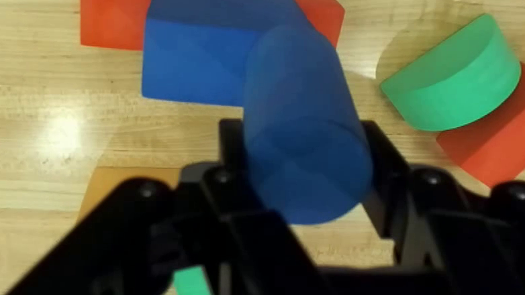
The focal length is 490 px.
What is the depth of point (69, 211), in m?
0.382
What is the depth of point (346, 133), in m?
0.137
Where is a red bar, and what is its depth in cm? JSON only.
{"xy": [114, 14], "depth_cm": 27.0}
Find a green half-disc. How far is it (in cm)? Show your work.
Pixel: (454, 83)
Opposite edges: (433, 47), (481, 118)
Apparent size = sqrt((481 - 433)**2 + (118 - 47)**2) = 86 px
True size ~ 5.3 cm
Distance = focal length * true size / apparent size = 490 * 5.3 / 86 = 30.2 cm
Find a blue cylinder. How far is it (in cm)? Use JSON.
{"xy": [302, 120], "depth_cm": 13.7}
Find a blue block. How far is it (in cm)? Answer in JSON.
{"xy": [197, 56], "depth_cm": 20.9}
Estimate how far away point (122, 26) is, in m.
0.274
